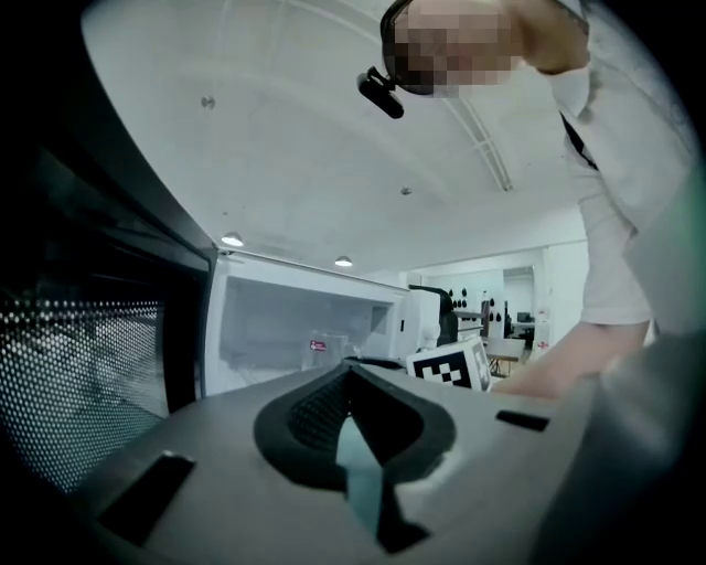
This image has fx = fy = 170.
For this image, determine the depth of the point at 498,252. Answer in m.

2.56 metres

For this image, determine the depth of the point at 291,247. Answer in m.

6.30 metres

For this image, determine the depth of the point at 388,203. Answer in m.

3.81 metres

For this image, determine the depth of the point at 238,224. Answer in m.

4.56 metres

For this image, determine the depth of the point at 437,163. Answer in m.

2.45 metres

